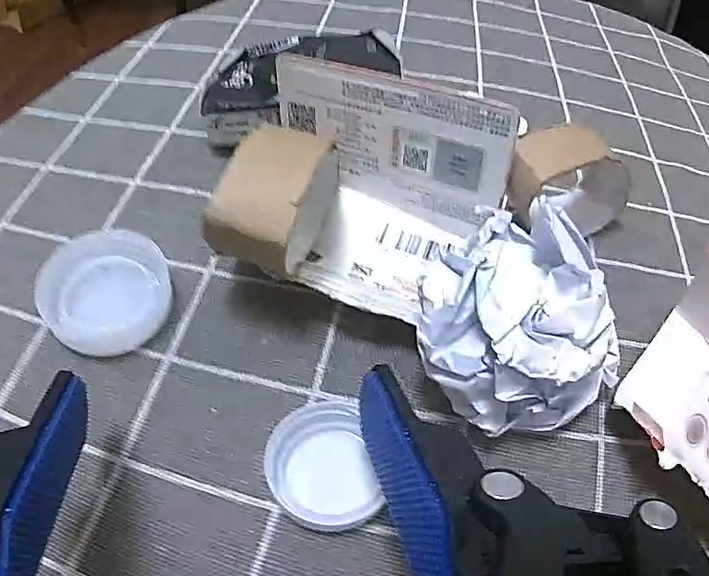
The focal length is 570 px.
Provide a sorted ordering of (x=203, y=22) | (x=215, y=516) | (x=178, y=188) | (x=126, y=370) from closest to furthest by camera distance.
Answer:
1. (x=215, y=516)
2. (x=126, y=370)
3. (x=178, y=188)
4. (x=203, y=22)

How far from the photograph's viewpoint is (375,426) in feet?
0.382

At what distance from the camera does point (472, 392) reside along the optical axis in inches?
5.17

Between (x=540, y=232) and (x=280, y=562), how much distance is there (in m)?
0.097

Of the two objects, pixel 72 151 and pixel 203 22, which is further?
pixel 203 22

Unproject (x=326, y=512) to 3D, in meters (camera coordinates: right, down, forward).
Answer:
(-0.005, 0.053, 0.127)

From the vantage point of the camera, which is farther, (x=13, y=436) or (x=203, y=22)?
(x=203, y=22)

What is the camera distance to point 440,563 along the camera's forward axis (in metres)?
0.075

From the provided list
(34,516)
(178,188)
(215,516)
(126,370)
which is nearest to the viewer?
(34,516)

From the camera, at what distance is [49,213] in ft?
0.584

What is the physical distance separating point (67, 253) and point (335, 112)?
0.093m

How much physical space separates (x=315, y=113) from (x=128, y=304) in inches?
3.18

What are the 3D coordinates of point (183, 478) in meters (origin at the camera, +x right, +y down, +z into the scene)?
(-0.040, 0.048, 0.129)

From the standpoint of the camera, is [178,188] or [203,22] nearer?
[178,188]

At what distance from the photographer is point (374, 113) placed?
6.30 inches

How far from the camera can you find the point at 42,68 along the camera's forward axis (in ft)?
3.831

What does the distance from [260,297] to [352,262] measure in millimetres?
31

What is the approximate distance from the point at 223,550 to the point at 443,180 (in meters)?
0.117

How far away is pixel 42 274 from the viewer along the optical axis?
0.490 ft

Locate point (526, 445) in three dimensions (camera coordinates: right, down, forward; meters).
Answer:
(0.047, 0.042, 0.142)

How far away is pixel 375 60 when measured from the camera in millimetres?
196

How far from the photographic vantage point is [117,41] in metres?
1.240

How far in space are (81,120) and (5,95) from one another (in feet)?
3.883
